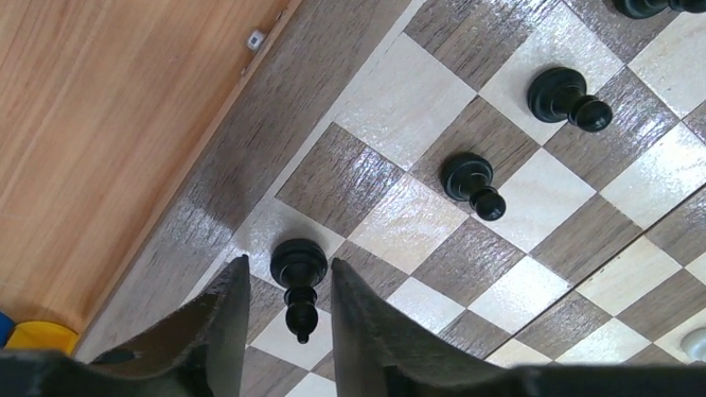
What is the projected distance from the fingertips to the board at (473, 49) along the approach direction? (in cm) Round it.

The board at (473, 49): 3 cm.

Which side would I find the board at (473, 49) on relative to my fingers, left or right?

Looks like right.

